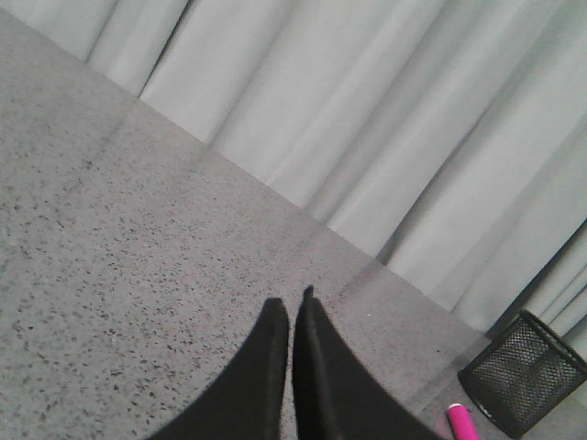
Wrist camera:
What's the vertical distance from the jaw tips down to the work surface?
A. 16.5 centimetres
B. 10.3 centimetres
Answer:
B
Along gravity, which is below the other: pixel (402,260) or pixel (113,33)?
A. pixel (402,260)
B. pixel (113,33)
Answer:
A
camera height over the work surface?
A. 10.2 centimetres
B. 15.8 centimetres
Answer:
B
